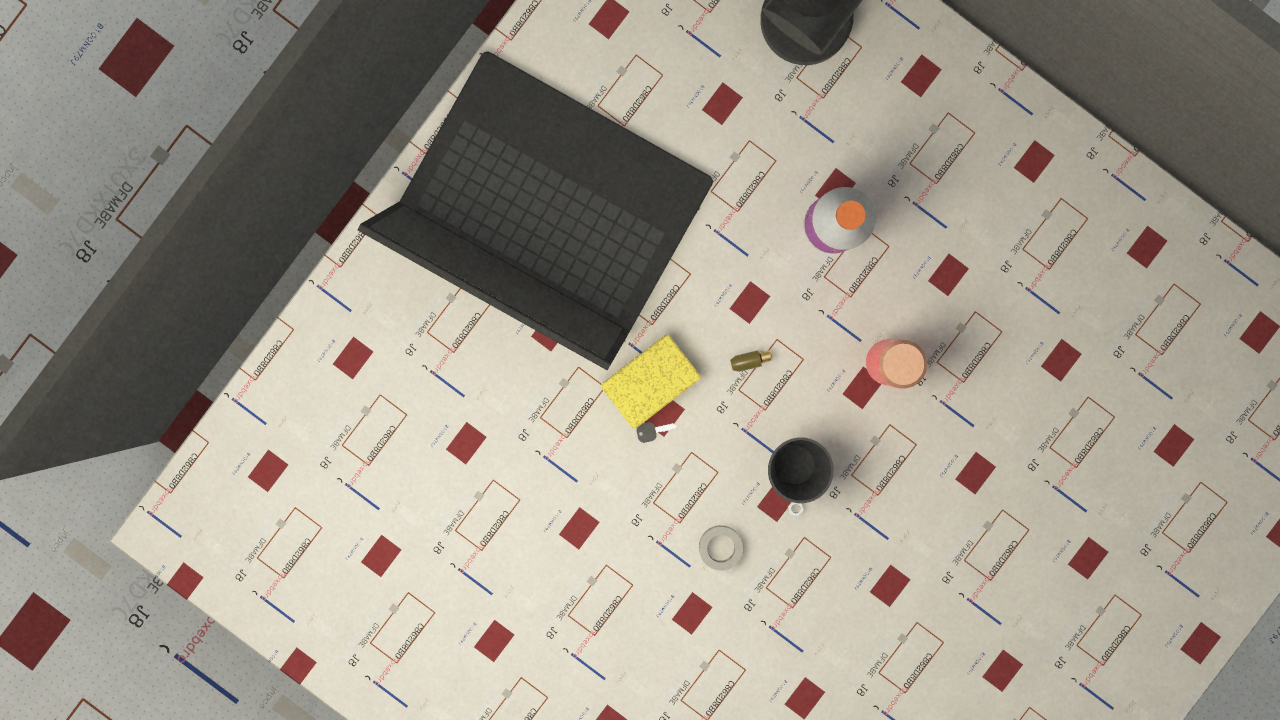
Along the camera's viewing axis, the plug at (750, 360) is 2.31 metres out.
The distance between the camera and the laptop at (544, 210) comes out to 2.31 metres.
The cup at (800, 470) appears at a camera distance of 2.32 metres.
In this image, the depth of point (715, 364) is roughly 2.33 metres.
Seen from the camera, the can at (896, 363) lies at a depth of 2.19 metres.
